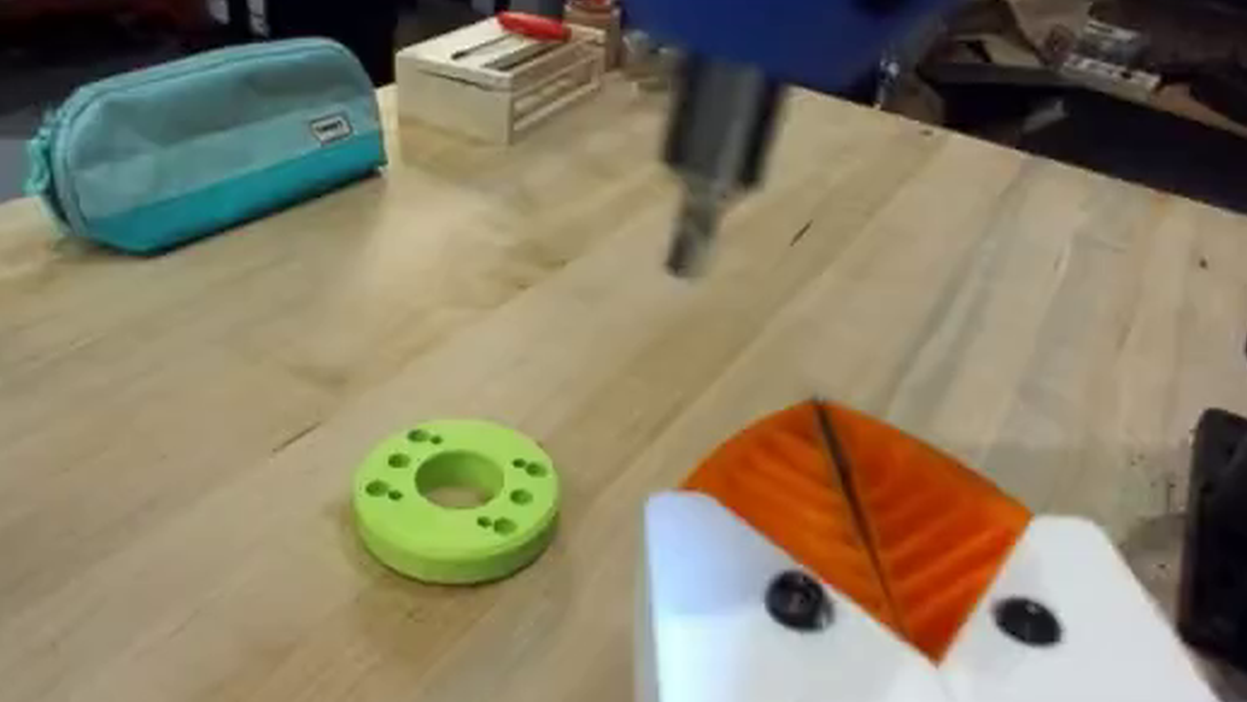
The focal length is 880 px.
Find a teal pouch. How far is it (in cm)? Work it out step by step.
Pixel: (201, 143)
Edge pixels: (38, 197), (372, 86)
Size in the image = √((372 - 38)² + (197 - 86)²) = 352 px
Physical size ≈ 22.1 cm
Depth = focal length · physical size / size in the image = 880 · 22.1 / 352 = 55.2 cm
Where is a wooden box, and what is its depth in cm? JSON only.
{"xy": [502, 73], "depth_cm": 68.3}
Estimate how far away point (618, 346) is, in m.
0.501
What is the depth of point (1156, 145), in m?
1.406
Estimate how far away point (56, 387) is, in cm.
42.5
